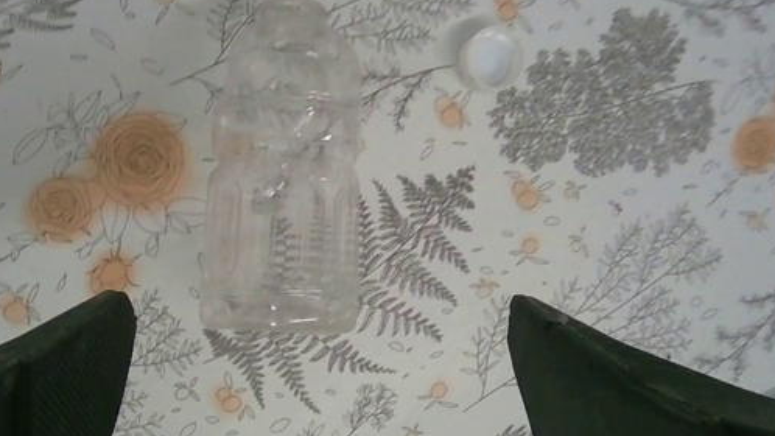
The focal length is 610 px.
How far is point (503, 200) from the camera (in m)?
0.315
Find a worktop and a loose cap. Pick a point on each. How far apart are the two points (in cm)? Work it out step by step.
Worktop: at (631, 165), depth ≈ 32.6 cm
Loose cap: at (490, 55), depth ≈ 29.9 cm
Difference in the image plane ≈ 9.8 cm
Depth difference = 32.6 - 29.9 = 2.7 cm
Straight-line distance = sqrt(difference in the image plane^2 + depth difference^2) = sqrt(9.8^2 + 2.7^2) = 10.2 cm
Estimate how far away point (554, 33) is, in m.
0.314
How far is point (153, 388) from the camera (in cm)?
29.2
